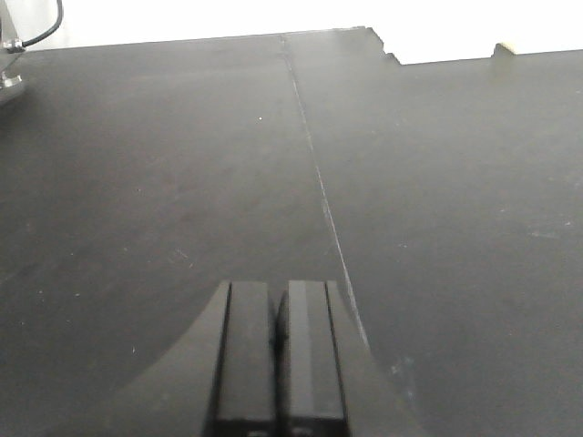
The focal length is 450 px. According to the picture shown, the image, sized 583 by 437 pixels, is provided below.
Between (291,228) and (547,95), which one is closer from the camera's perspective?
(291,228)

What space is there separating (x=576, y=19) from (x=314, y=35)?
39.9 cm

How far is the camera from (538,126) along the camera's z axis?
0.451 meters

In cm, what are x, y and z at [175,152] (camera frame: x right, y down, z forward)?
(-10.7, -4.5, 45.6)

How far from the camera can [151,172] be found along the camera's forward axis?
0.427 meters

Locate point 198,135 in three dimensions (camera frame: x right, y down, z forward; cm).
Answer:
(-9.0, -6.7, 48.6)

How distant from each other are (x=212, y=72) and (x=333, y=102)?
0.681 feet

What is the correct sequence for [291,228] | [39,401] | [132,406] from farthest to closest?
1. [291,228]
2. [39,401]
3. [132,406]

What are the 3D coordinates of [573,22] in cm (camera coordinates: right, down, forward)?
(40.5, -24.3, 62.6)

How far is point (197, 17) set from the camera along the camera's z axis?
0.770 m

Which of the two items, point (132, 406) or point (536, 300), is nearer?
point (132, 406)

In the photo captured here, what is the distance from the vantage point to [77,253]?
1.096 feet

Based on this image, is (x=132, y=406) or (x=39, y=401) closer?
(x=132, y=406)

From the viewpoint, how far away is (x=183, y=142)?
18.64 inches

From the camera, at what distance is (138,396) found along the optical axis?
7.4 centimetres

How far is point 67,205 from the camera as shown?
0.388m

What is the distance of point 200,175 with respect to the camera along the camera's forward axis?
16.41 inches

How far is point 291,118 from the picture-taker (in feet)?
1.649

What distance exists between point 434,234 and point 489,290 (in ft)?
0.193

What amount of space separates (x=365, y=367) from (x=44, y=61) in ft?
2.628

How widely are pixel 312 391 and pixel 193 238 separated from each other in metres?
0.272

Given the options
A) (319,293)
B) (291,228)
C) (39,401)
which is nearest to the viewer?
(319,293)
